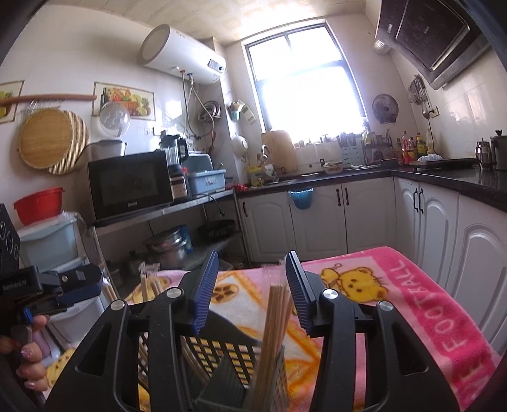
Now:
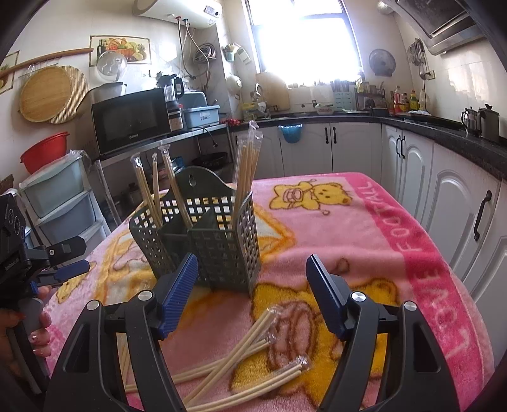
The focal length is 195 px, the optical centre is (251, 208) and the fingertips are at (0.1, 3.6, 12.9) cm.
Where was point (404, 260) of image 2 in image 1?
[451, 364]
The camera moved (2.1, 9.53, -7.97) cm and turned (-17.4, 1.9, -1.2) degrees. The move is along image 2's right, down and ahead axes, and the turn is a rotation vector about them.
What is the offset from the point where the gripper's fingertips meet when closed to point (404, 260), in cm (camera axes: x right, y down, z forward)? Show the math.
Same point in image 1: (451, 364)
Lens distortion: too large to triangulate
Estimated depth ≈ 21.2 cm
Right of the camera ≈ 22.3 cm
Down from the camera ≈ 7.5 cm
Offset = (right, down, depth) − fingertips = (22.3, 7.5, 21.2) − (0.1, 3.6, 12.9) = (22.2, 3.9, 8.3) cm
Between the fingers? no
